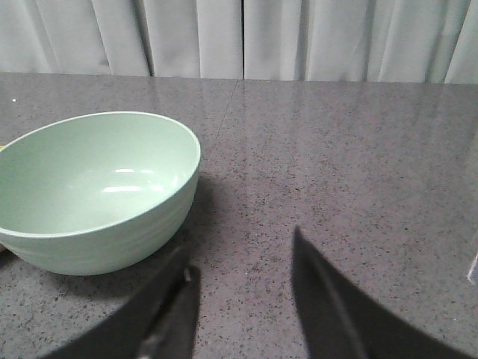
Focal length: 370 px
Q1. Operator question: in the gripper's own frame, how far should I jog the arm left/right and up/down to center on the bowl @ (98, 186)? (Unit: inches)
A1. 6.4 in left, then 3.7 in down

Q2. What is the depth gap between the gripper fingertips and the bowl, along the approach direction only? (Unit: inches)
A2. About 11.5 in

